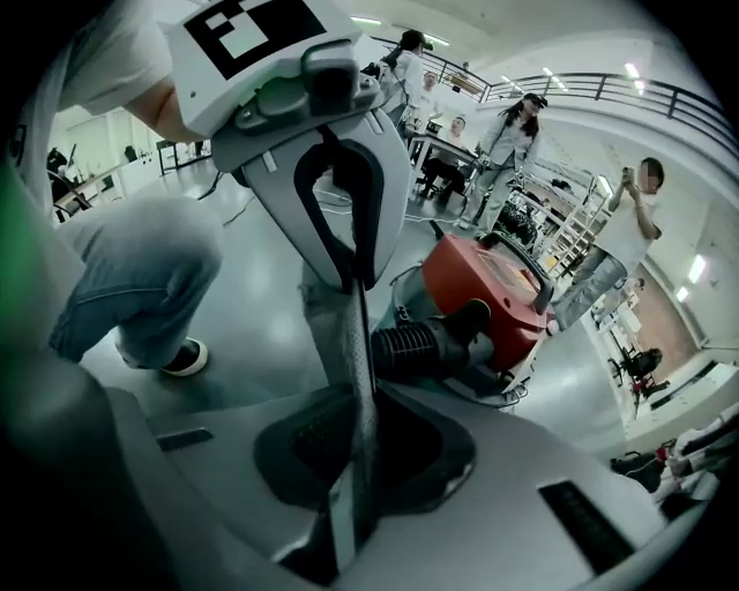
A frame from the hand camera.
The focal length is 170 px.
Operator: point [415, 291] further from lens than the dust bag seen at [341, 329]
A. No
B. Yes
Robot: B. Yes
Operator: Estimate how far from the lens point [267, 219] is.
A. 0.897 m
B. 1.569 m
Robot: A. 0.897 m
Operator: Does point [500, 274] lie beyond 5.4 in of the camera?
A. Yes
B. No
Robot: A. Yes
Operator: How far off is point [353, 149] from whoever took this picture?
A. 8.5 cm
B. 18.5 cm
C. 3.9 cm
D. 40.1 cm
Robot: A. 8.5 cm
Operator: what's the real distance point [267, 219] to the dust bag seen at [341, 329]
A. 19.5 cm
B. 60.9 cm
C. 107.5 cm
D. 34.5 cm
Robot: C. 107.5 cm
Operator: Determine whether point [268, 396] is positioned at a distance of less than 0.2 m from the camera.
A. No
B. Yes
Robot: A. No
